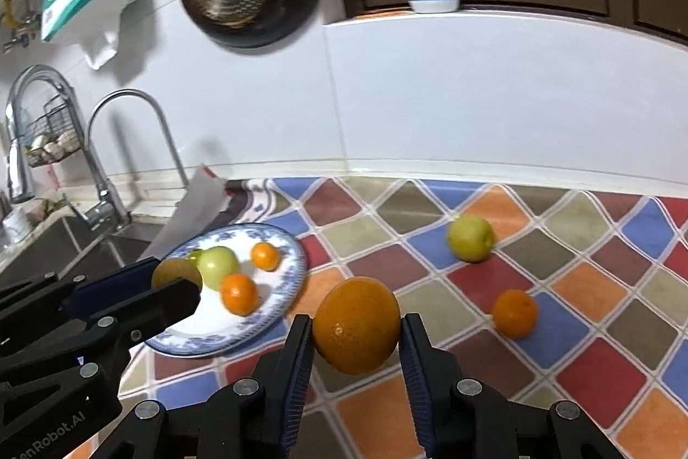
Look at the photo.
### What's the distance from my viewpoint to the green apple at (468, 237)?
Around 31.9 centimeters.

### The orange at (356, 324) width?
The orange at (356, 324): about 3.3 centimeters.

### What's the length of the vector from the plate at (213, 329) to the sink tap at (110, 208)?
Looks like 45.0 centimeters.

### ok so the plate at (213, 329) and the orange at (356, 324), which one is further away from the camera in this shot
The plate is the more distant one.

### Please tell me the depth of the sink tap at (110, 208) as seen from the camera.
I'd estimate 54.2 centimeters.

